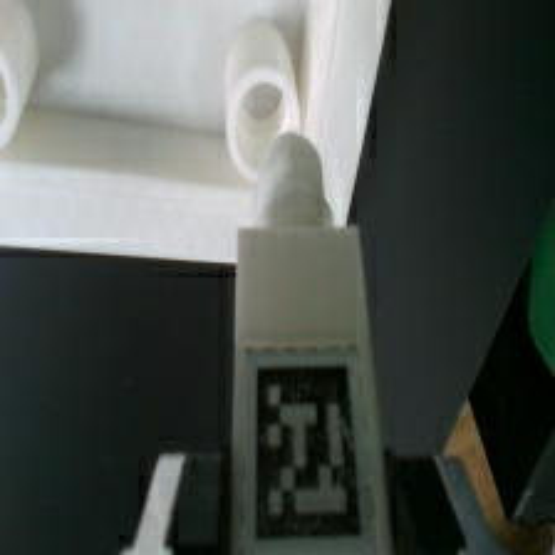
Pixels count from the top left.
Which is nearest the camera out of the point at [429, 405] and the leg at [303, 372]?

the leg at [303, 372]

Please report the distance between the lens and the point at [239, 226]. Give it in centimetres.

19.0 cm

What's the depth of the point at [481, 154] in this frame? Give it in centimetres.

22.7 cm

